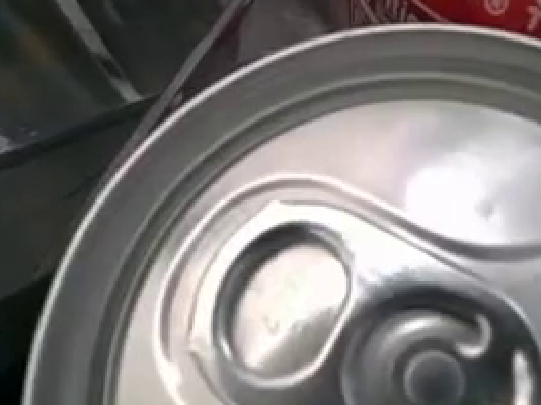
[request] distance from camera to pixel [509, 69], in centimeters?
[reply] 6.9 cm
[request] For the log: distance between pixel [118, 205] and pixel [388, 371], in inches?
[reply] 1.3 in
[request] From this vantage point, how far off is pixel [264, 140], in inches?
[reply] 2.9 in
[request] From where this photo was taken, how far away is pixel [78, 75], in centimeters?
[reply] 20.9 cm
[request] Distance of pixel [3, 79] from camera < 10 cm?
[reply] no
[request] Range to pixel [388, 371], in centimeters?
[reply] 6.3 cm
